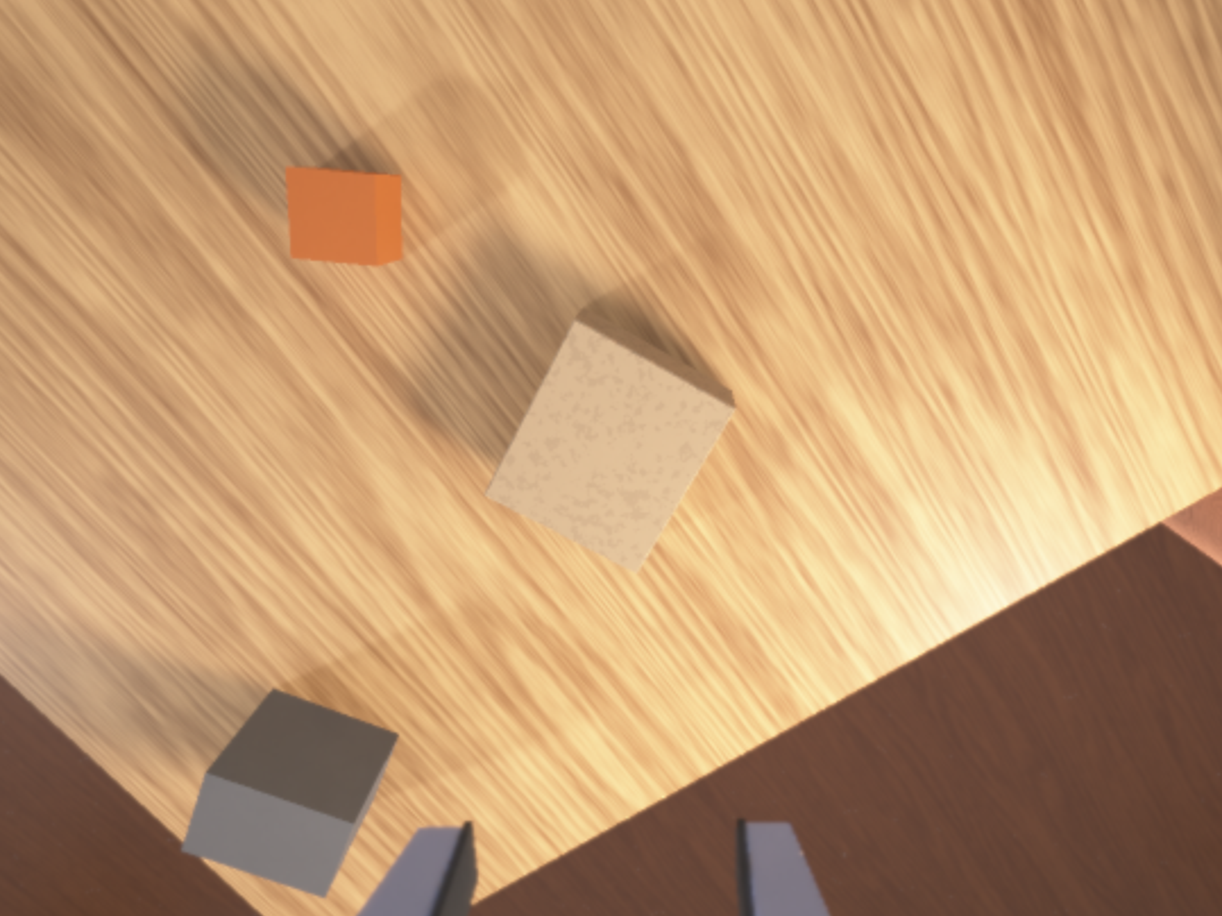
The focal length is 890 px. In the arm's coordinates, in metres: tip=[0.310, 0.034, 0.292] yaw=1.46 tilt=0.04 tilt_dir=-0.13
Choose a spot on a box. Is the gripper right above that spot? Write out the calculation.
Box: at (611, 440)
Where the gripper would land: (662, 350)
Offset right in the picture ≈ -0.023 m
Offset up in the picture ≈ -0.033 m
Picture right, in the arm's axes = (cos(yaw), sin(yaw)) = (cos(1.46), sin(1.46)) = (0.111, 0.994)
Picture up, in the arm's axes = (-sin(yaw), cos(yaw)) = (-0.994, 0.111)
Move = offset right · picture right + offset up · picture up = -0.023 · (0.111, 0.994) + (-0.033) · (-0.994, 0.111) = (0.030, -0.027) m
Goal = tip + move = (0.310, 0.034) + (0.030, -0.027) = (0.340, 0.007) m
Distance to move = √(0.030² + (-0.027)²) = 0.040 m
Lined up (within 0.02 m)? 0.040 ≥ 0.02, so no
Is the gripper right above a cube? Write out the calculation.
Cube: at (343, 216)
Where the gripper would land: (662, 350)
Offset right in the picture ≈ -0.126 m
Offset up in the picture ≈ 0.061 m
Picture right, in the arm's axes = (cos(yaw), sin(yaw)) = (cos(1.46), sin(1.46)) = (0.111, 0.994)
Picture up, in the arm's axes = (-sin(yaw), cos(yaw)) = (-0.994, 0.111)
Move = offset right · picture right + offset up · picture up = -0.126 · (0.111, 0.994) + 0.061 · (-0.994, 0.111) = (-0.075, -0.118) m
Goal = tip + move = (0.310, 0.034) + (-0.075, -0.118) = (0.235, -0.084) m
Distance to move = √((-0.075)² + (-0.118)²) = 0.140 m
Lined up (within 0.02 m)? 0.140 ≥ 0.02, so no
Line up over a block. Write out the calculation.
Block: at (291, 792)
Where the gripper would land: (662, 350)
Offset right in the picture ≈ -0.177 m
Offset up in the picture ≈ -0.194 m
Picture right, in the arm's axes = (cos(yaw), sin(yaw)) = (cos(1.46), sin(1.46)) = (0.111, 0.994)
Picture up, in the arm's axes = (-sin(yaw), cos(yaw)) = (-0.994, 0.111)
Move = offset right · picture right + offset up · picture up = -0.177 · (0.111, 0.994) + (-0.194) · (-0.994, 0.111) = (0.173, -0.197) m
Goal = tip + move = (0.310, 0.034) + (0.173, -0.197) = (0.483, -0.163) m
Distance to move = √(0.173² + (-0.197)²) = 0.262 m
Lined up to begin with (within 0.02 m)? 0.262 ≥ 0.02, so no
